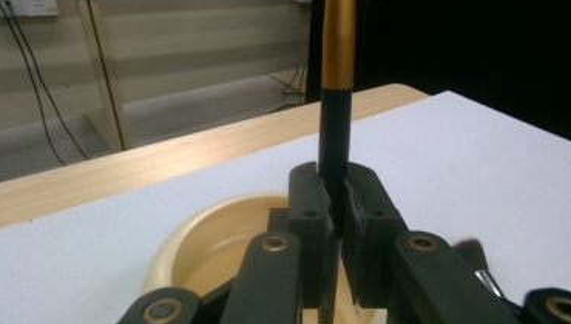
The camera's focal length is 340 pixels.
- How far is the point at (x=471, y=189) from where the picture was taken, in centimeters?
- about 34.2 centimeters
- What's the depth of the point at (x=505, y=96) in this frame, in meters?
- about 0.954 meters
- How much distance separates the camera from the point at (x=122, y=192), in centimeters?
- about 32.4 centimeters
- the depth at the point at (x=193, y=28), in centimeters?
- about 140.3 centimeters
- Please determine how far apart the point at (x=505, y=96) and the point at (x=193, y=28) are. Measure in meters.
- about 1.171 meters
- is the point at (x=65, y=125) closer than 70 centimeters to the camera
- no
